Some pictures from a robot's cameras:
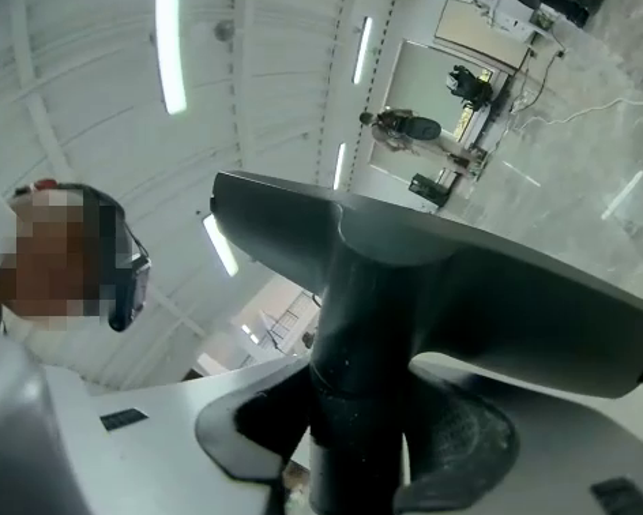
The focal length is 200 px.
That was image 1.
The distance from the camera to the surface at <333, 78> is two hundred ninety-five centimetres.
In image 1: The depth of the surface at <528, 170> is seventy-seven centimetres.
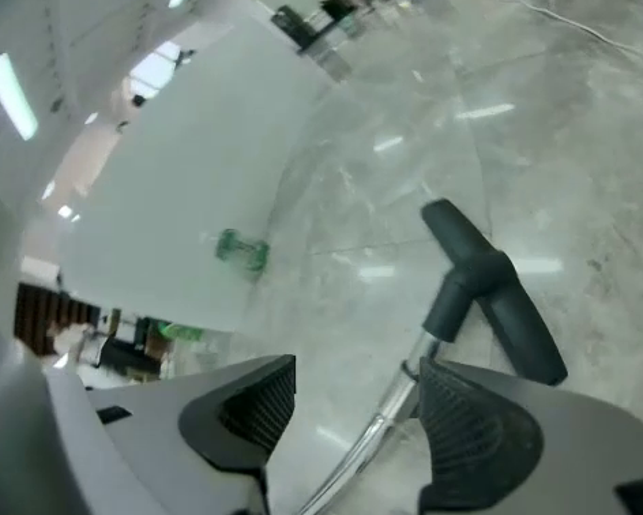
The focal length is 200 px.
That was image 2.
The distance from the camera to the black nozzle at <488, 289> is fifteen centimetres.
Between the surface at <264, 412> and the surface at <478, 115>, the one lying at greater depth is the surface at <478, 115>.
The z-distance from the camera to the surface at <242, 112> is seventy centimetres.
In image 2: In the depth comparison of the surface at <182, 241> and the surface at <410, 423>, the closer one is the surface at <410, 423>.
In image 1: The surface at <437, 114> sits three hundred forty centimetres from the camera.
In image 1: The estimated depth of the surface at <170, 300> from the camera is two hundred seventy-six centimetres.
